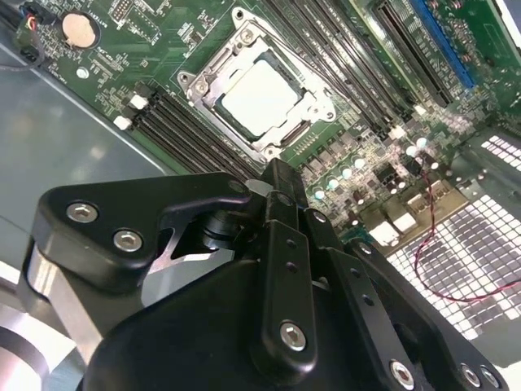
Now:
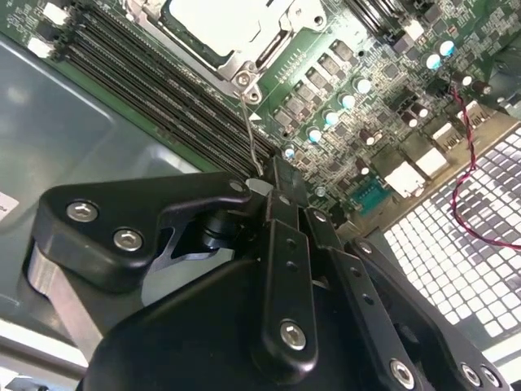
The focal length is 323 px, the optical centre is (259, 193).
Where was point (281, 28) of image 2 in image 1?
[302, 119]
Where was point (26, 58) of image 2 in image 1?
[105, 124]
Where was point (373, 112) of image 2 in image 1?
[364, 179]
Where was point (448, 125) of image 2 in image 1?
[419, 195]
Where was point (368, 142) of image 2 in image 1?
[359, 202]
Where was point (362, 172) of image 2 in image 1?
[353, 223]
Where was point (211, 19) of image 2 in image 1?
[251, 110]
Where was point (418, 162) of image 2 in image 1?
[394, 221]
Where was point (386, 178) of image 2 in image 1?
[370, 229]
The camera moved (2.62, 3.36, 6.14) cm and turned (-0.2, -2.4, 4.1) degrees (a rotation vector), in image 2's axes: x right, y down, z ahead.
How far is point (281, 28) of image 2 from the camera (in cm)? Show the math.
Match in image 1: (302, 119)
Lens distortion: small
Without the rotation = (302, 119) rotated by (0.2, 2.4, -4.1) degrees = (310, 114)
Parallax in y = 114 − 28 = 86 px
Pixels from centre = 114 − 193 = -79 px
Depth = (focal length × move down − pixels from centre × move ahead) / parallax = (323 × 3.36 − (-79) × 6.14) / 86 = (1085.28 − (-485.06)) / 86 = 1570.34 / 86 = 18.3 cm
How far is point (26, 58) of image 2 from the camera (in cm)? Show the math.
Match in image 1: (105, 124)
Lens distortion: small
Without the rotation = (105, 124) rotated by (0.2, 2.4, -4.1) degrees = (117, 135)
Parallax in x = 117 − 26 = 91 px
Pixels from centre = 117 − 259 = -142 px
Depth = (focal length × move right − pixels from centre × move ahead) / parallax = (323 × 2.62 − (-142) × 6.14) / 91 = (846.26 − (-871.88)) / 91 = 1718.14 / 91 = 18.9 cm
